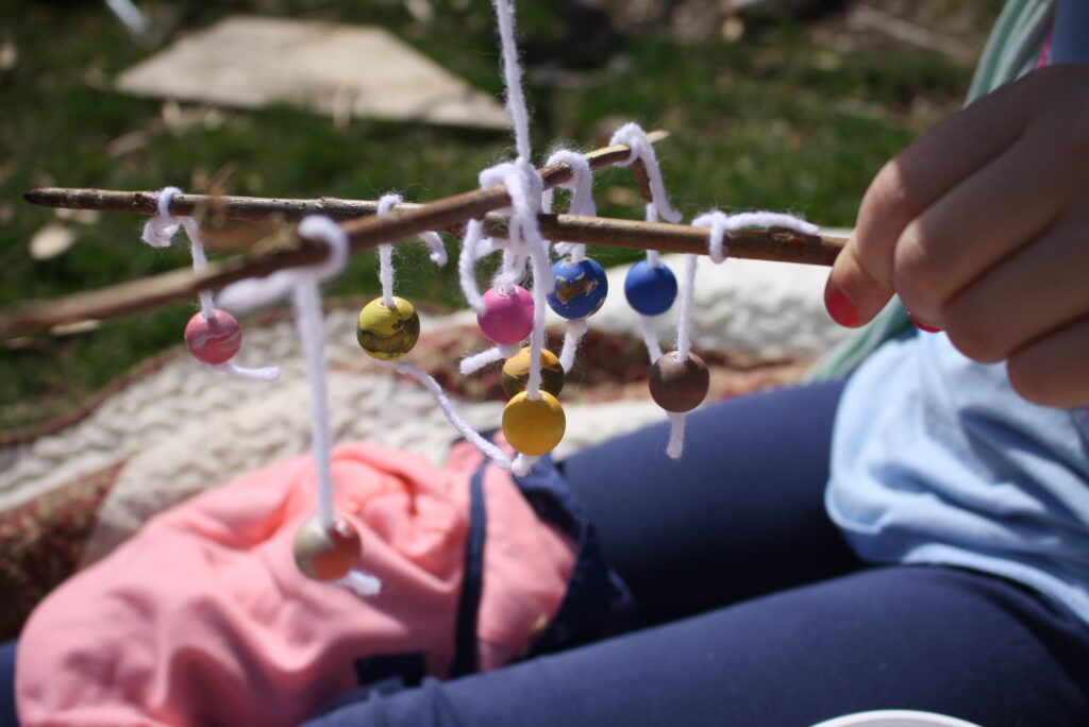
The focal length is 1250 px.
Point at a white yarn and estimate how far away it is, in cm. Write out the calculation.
Location: (315, 351)
Opposite edges: (313, 216), (328, 529)
Apparent size = √((328 − 313)² + (529 − 216)²) = 313 px
Physical size ≈ 5.2 cm
Distance from the camera = focal length × physical size ÷ apparent size = 1250 × 5.2 ÷ 313 = 20.8 cm
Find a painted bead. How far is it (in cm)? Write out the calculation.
Location: (327, 548)
Opposite edges: (294, 550), (362, 547)
Apparent size = √((362 − 294)² + (550 − 547)²) = 68 px
Physical size ≈ 1.3 cm
Distance from the camera = focal length × physical size ÷ apparent size = 1250 × 1.3 ÷ 68 = 23.9 cm
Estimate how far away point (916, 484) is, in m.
0.365
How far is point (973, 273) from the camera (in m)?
0.230
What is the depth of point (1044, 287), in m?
0.228
